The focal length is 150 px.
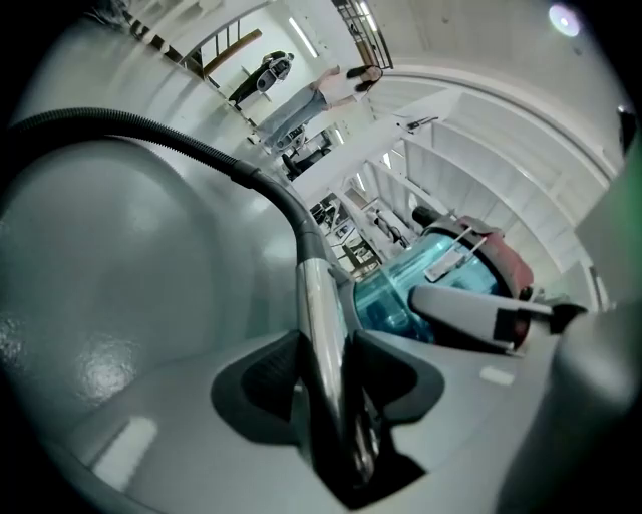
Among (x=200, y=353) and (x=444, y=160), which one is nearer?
(x=200, y=353)

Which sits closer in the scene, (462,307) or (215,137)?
(462,307)

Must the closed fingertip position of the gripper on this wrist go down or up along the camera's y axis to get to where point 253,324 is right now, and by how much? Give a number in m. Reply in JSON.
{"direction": "down", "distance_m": 0.035}

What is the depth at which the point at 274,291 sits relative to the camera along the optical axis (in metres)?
0.25

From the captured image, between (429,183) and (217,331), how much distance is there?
179.8 centimetres

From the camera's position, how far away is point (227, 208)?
10.70 inches

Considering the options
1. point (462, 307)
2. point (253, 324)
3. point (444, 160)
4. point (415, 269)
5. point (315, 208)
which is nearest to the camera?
point (462, 307)

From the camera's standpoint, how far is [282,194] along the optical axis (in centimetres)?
23.8

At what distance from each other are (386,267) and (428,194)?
1.66m

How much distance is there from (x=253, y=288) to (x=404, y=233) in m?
0.98

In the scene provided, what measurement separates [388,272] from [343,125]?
6.27 metres

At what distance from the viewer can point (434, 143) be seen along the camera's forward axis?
1.20m

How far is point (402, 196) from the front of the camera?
3.592 feet

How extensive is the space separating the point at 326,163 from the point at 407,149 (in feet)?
2.62

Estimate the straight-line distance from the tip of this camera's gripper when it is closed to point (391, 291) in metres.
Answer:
0.17

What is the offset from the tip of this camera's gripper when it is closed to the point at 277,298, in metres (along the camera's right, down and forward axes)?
(-0.090, 0.020, 0.139)

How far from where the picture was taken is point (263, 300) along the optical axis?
21.8 centimetres

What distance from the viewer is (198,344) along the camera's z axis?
0.10 meters

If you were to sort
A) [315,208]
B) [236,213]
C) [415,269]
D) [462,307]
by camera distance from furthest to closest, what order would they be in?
[315,208] → [236,213] → [415,269] → [462,307]

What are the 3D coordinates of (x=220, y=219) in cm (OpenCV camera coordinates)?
(-18.6, -6.6, 23.4)

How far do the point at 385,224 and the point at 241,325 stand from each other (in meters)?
0.94

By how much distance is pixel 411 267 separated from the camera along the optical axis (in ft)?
0.79

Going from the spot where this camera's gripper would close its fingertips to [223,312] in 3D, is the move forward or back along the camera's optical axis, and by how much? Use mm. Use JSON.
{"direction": "forward", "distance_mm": 39}

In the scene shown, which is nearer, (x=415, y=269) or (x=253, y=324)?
(x=253, y=324)

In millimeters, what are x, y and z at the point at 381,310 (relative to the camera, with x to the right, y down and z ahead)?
(92, 89, 231)

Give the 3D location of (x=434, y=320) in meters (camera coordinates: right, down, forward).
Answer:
(0.068, 0.040, 0.077)

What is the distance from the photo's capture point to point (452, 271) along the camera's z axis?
0.19 m
